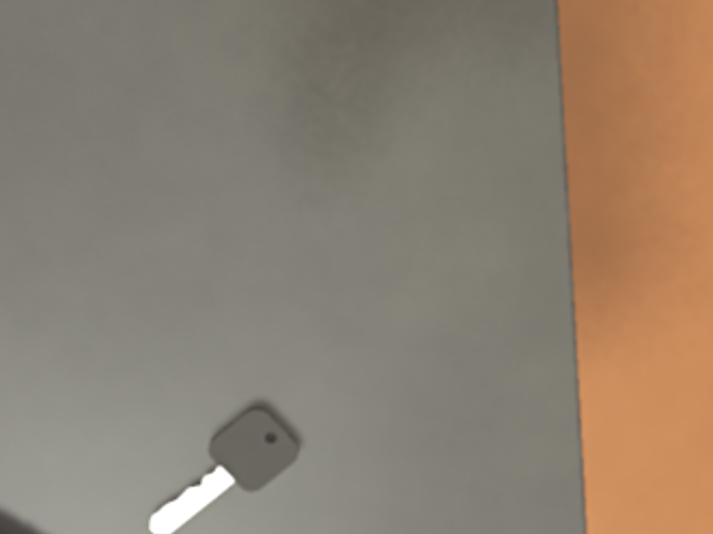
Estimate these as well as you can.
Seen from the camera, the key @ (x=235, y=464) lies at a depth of 24.9 cm.
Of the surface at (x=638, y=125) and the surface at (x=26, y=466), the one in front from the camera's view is the surface at (x=26, y=466).
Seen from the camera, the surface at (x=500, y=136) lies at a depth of 24.3 cm.
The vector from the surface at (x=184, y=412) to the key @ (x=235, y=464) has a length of 2.3 cm.
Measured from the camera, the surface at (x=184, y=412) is 24.8 cm away.
